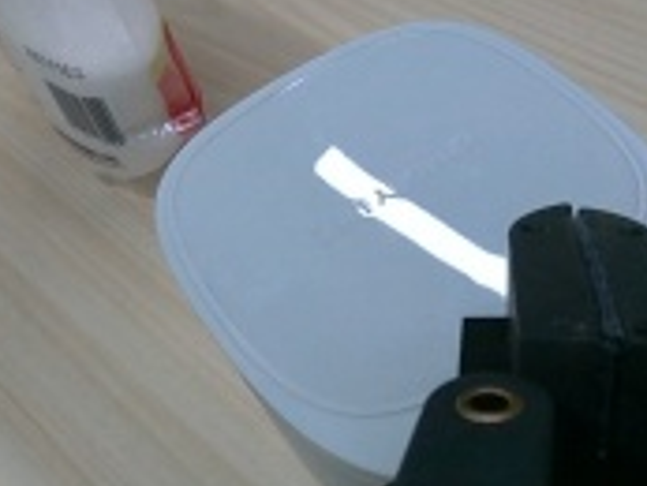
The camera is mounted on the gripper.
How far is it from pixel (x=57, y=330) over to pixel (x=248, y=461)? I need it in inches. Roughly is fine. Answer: about 3 in
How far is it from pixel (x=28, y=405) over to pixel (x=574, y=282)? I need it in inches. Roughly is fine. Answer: about 9 in
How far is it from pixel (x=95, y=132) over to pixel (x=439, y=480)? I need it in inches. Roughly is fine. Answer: about 9 in
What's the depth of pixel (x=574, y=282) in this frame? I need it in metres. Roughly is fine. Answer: about 0.09 m
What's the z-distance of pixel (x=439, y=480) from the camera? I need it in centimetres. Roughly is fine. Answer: about 6 cm
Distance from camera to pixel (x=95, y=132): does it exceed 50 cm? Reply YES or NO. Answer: NO
